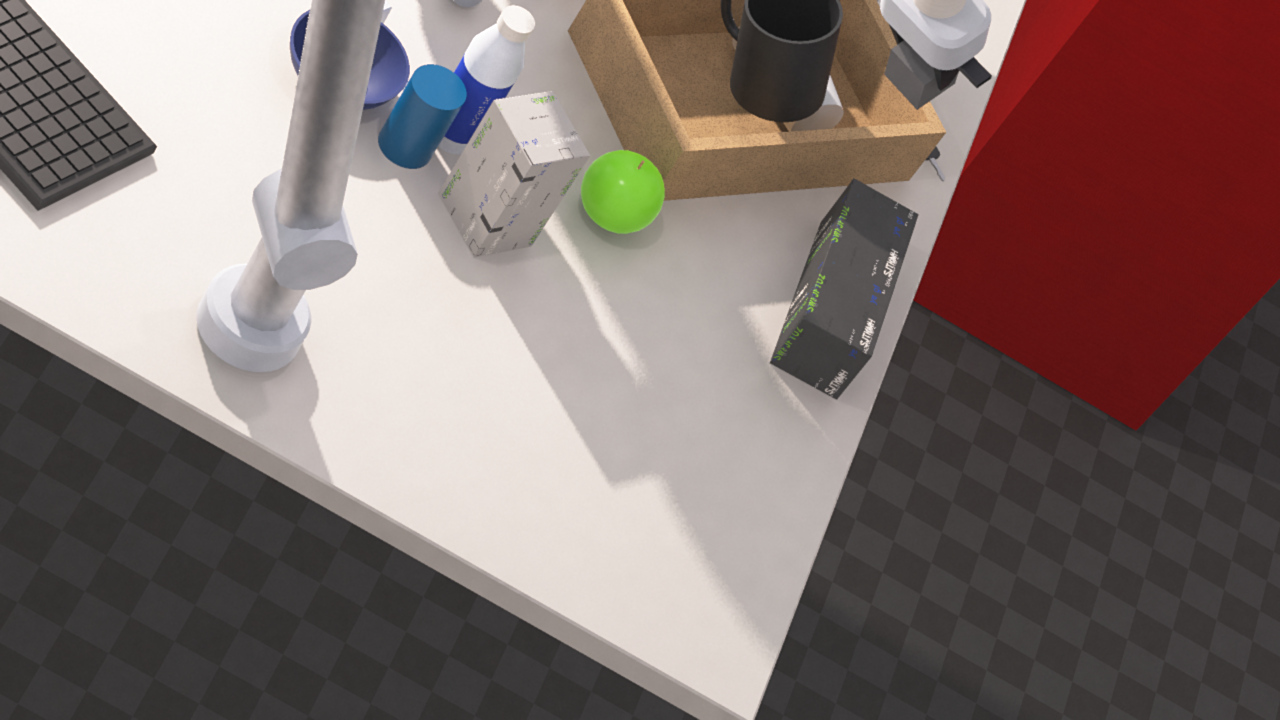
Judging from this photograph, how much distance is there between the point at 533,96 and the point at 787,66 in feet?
0.898

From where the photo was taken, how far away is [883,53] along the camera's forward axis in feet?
10.020

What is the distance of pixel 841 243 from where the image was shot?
286.8 centimetres

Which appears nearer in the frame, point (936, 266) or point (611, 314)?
point (611, 314)

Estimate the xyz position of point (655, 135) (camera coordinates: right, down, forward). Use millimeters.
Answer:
(14, -202, 2878)

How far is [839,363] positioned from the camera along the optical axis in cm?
281.8

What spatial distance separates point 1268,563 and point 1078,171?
0.640m

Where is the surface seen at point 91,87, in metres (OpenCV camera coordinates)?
(-0.458, -0.228, 2.676)

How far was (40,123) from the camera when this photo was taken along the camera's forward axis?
263.0 cm

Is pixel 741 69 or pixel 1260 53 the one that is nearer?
pixel 741 69

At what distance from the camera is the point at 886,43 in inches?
120.04

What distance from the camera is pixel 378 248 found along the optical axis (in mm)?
2729

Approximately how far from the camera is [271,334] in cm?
257.9

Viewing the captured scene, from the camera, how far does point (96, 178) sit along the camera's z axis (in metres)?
2.633

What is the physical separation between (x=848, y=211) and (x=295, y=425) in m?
0.593

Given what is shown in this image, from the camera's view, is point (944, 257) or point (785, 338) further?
point (944, 257)

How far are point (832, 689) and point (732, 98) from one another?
3.637 feet
